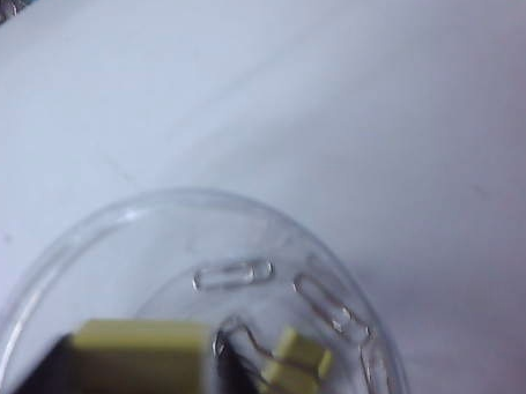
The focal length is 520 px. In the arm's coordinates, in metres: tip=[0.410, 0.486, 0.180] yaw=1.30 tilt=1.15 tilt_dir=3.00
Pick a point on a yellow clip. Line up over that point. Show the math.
Yellow clip: at (293, 376)
Where the gripper would land: (156, 343)
Error right in the picture ≈ 0.014 m
Error up in the picture ≈ 0.006 m (as if seen from straight overhead; perspective puts the point's pixel below the landing spot)
Picture right, in the arm's axes = (cos(yaw), sin(yaw)) = (cos(1.30), sin(1.30)) = (0.267, 0.964)
Picture up, in the arm's axes = (-sin(yaw), cos(yaw)) = (-0.964, 0.267)
Move = error right * picture right + error up * picture up = 0.014 * (0.267, 0.964) + 0.006 * (-0.964, 0.267) = (-0.002, 0.015) m
Goal = tip + move = (0.410, 0.486) + (-0.002, 0.015) = (0.408, 0.501) m
Length of the move = sqrt((-0.002)^2 + 0.015^2) = 0.015 m
Already lined up (within 0.02 m)? 0.015 < 0.02, so yes
